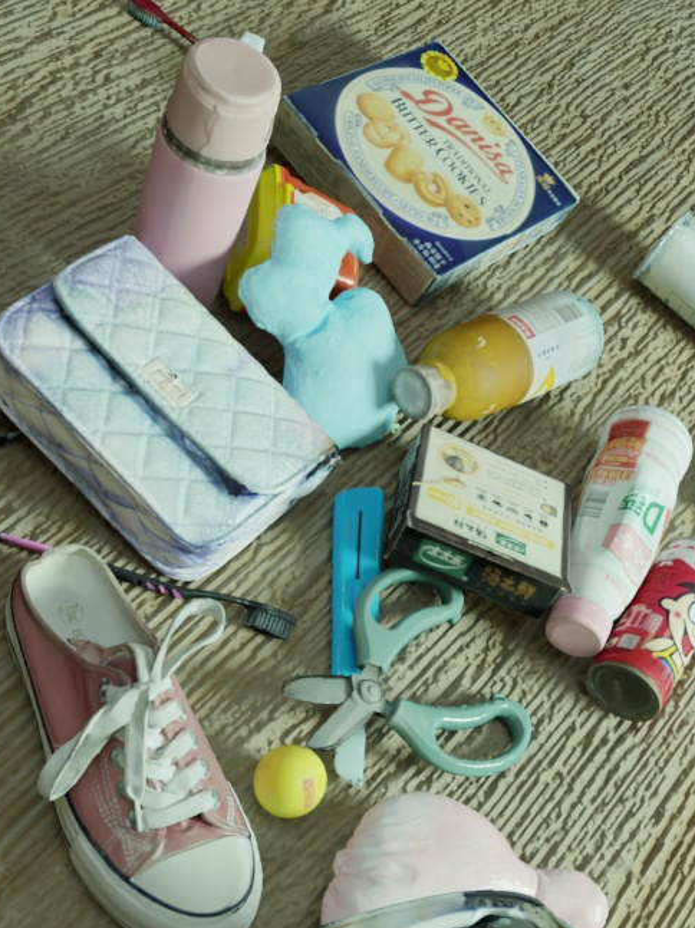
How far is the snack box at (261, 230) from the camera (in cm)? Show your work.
Opposite edges: (230, 307), (351, 211)
Actual size ≈ 10.7 cm
Apparent size = √((351 - 230)² + (307 - 211)²) = 154 px
Focal length ≈ 1320 px
Depth = focal length × actual size / apparent size = 1320 × 10.7 / 154 = 91.7 cm
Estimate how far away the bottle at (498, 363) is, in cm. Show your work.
Opposite edges: (394, 398), (602, 322)
Actual size ≈ 15.6 cm
Apparent size = √((602 - 394)² + (398 - 322)²) = 221 px
Depth = focal length × actual size / apparent size = 1320 × 15.6 / 221 = 93.2 cm
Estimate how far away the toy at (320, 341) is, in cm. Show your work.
Opposite edges: (288, 204), (358, 448)
Actual size ≈ 16.8 cm
Apparent size = √((358 - 288)² + (448 - 204)²) = 254 px
Depth = focal length × actual size / apparent size = 1320 × 16.8 / 254 = 87.3 cm
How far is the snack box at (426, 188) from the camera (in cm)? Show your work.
Opposite edges: (340, 75), (500, 261)
Actual size ≈ 19.1 cm
Apparent size = √((500 - 340)² + (261 - 75)²) = 245 px
Depth = focal length × actual size / apparent size = 1320 × 19.1 / 245 = 102.9 cm
